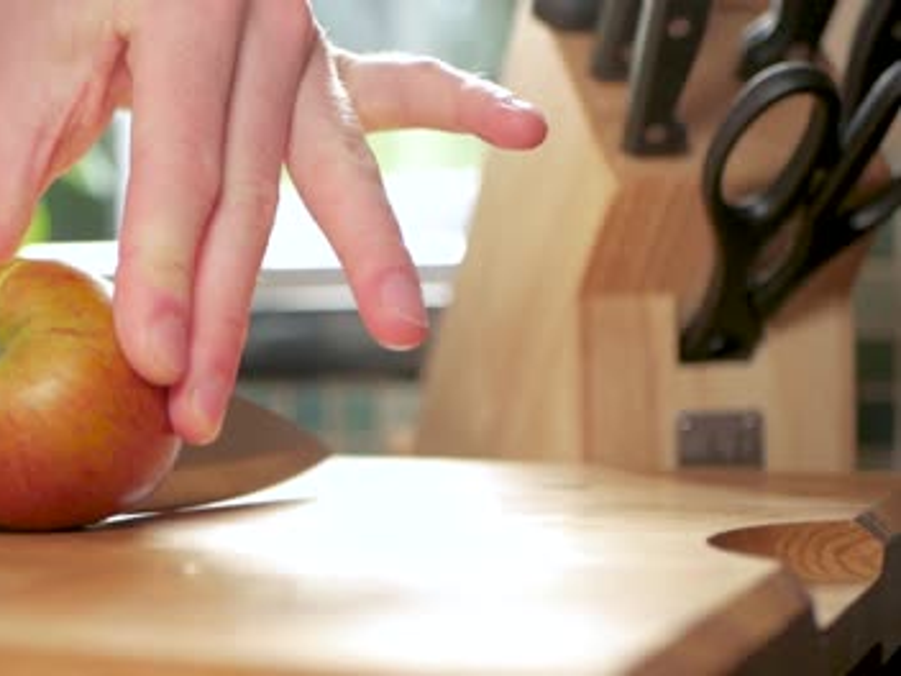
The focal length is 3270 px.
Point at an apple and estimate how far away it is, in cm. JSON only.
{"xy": [49, 405], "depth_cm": 83.2}
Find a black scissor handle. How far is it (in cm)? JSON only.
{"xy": [756, 208], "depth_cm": 101.3}
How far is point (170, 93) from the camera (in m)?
0.847
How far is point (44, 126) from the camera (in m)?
0.887
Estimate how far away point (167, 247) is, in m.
0.818
